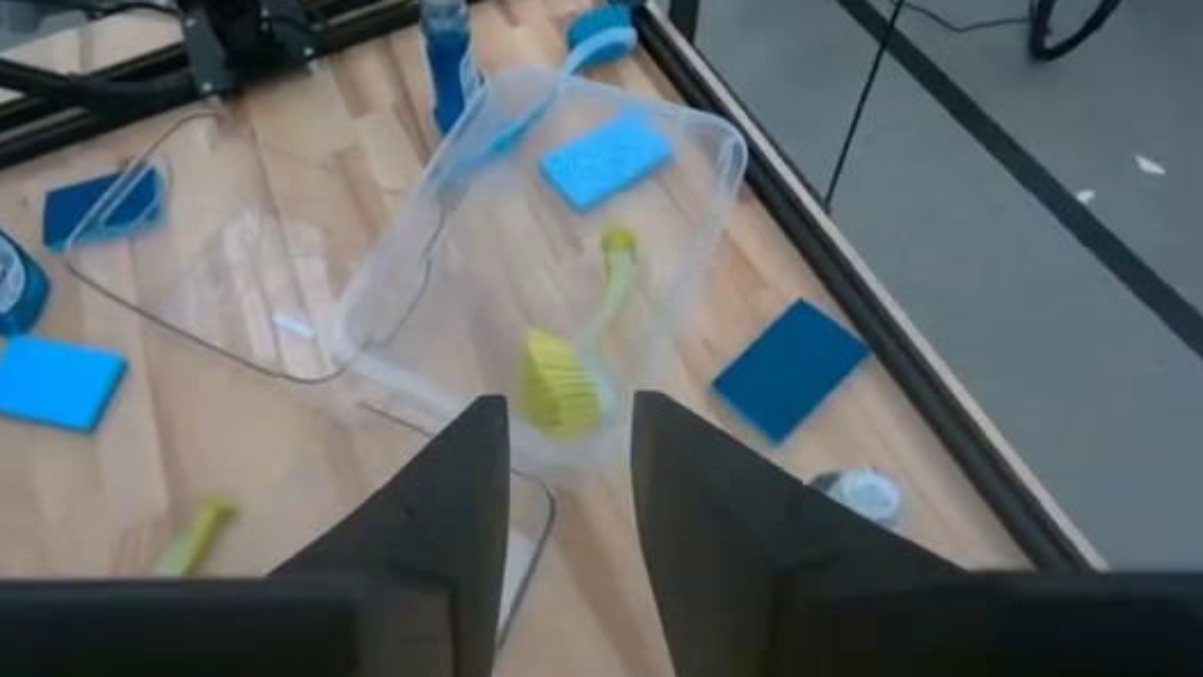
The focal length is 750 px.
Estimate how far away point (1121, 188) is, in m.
1.564
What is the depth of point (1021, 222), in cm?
154.6
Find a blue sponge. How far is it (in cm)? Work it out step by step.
Pixel: (49, 385)
Opposite edges: (41, 421), (59, 342)
Size in pixels = sqrt((59 - 41)^2 + (421 - 342)^2) = 81 px
Real size ≈ 6.6 cm
Distance from the camera = focal length * real size / size in pixels = 750 * 6.6 / 81 = 61.1 cm
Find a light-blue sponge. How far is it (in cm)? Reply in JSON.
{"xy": [614, 156], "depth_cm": 65.3}
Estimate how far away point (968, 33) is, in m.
1.837
